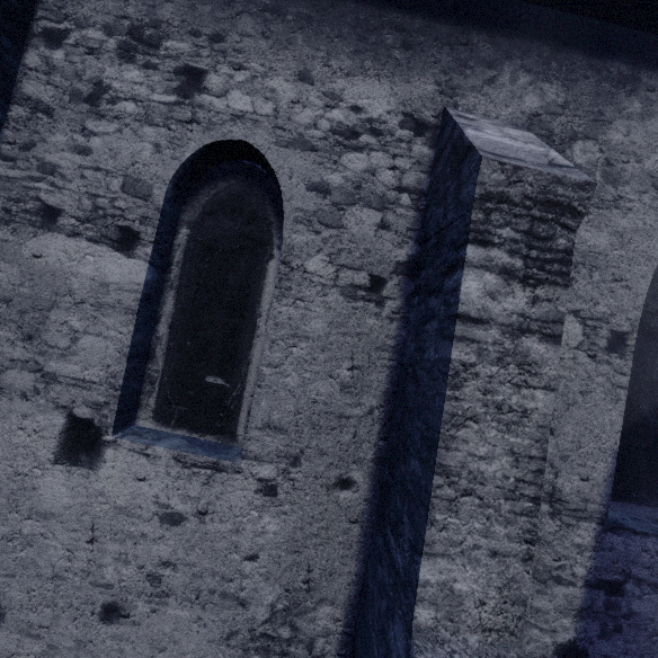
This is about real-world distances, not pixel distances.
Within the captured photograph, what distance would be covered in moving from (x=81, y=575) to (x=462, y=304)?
11.8 ft

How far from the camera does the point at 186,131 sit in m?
3.06

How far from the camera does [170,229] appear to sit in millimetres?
3288

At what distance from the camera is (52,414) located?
117 inches

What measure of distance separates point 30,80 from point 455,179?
141 inches

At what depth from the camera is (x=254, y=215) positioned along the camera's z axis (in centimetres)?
344

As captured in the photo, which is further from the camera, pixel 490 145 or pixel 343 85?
pixel 343 85

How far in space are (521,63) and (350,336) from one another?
2.91 metres

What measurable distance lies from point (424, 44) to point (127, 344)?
3.68 meters

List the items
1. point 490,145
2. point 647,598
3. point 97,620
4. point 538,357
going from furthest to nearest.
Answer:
point 647,598, point 97,620, point 490,145, point 538,357

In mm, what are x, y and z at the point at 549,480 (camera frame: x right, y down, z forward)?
(1905, 1308, 3140)

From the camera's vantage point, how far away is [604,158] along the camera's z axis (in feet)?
10.6

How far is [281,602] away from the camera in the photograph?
9.88ft

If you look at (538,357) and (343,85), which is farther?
(343,85)

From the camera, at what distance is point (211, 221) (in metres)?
3.43

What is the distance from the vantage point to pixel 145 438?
3104mm

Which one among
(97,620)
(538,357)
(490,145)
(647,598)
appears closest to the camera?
(538,357)

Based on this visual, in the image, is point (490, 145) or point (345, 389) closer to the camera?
point (490, 145)

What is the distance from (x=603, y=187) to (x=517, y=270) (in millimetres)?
2024

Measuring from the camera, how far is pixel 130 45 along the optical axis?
3051mm

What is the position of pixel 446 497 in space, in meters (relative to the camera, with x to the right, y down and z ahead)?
(0.64, 0.91, 1.98)

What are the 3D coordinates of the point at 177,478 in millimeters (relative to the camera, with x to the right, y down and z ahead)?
(-1248, 1225, 2995)

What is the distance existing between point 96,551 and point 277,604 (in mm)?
1532
